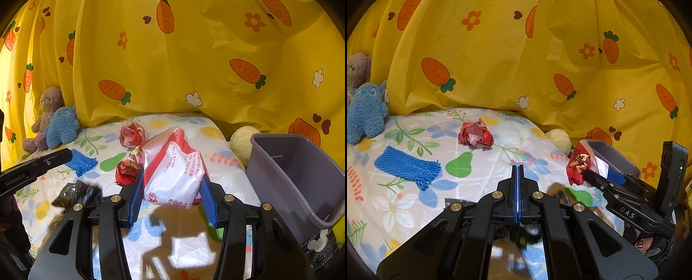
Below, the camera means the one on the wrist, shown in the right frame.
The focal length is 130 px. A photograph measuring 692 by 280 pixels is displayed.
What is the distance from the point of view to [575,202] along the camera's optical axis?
25.2cm

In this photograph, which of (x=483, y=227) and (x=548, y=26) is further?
(x=548, y=26)

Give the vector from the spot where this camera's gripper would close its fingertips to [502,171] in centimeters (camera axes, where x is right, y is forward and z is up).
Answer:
(-3.4, 15.5, -4.3)

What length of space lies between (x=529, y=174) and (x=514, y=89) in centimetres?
28.8

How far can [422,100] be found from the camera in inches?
13.96

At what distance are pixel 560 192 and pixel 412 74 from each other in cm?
54.8

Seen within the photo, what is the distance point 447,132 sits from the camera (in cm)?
34.5

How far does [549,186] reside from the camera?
0.924 feet

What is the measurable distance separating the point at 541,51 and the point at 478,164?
0.492m

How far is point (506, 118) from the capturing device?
1.594ft

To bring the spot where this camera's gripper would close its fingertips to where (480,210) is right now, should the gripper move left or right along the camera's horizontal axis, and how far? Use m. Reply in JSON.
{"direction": "left", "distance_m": 0.020}

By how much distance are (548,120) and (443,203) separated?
1.897ft

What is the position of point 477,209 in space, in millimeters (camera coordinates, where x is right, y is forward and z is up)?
(-23, 64, -41)

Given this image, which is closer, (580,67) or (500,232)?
(500,232)

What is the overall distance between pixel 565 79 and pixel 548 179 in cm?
48.0

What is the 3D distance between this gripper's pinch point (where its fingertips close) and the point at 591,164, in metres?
0.111

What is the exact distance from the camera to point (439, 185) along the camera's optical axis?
20.4 centimetres

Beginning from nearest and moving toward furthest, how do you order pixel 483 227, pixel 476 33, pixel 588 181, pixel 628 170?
pixel 483 227, pixel 588 181, pixel 476 33, pixel 628 170

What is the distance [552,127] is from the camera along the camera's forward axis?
0.666 meters

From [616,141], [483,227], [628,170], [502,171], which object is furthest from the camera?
[616,141]

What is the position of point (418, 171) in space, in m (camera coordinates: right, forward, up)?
(-0.198, 0.200, -0.068)

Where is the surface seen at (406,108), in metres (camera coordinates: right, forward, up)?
(-0.358, 0.302, 0.092)

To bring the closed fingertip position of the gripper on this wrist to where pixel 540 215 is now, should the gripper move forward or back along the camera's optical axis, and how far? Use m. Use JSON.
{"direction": "back", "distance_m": 0.063}

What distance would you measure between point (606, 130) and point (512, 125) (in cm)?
45.6

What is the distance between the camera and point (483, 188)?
0.766ft

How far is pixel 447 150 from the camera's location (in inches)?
11.47
